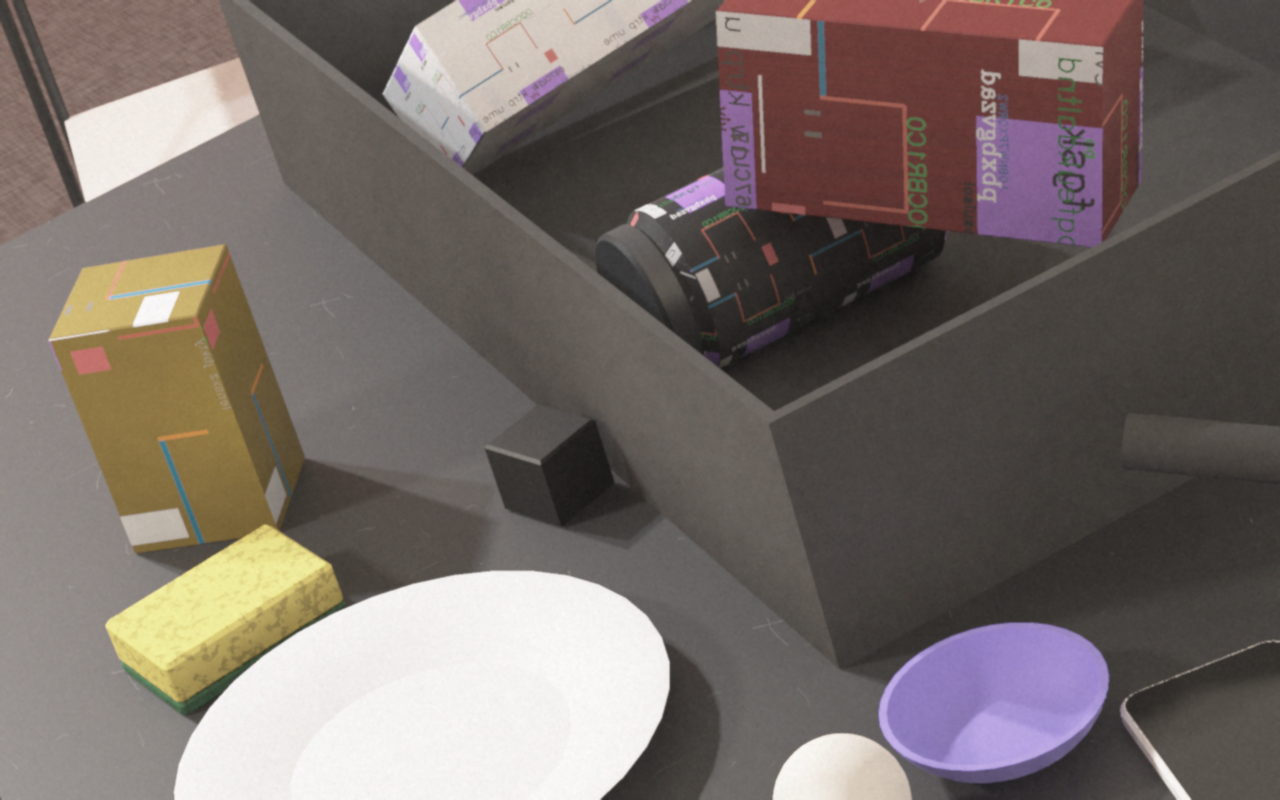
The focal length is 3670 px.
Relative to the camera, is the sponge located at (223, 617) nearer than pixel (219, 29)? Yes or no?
yes
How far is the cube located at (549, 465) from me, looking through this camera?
about 1.59m
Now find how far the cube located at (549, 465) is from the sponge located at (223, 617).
about 0.15m
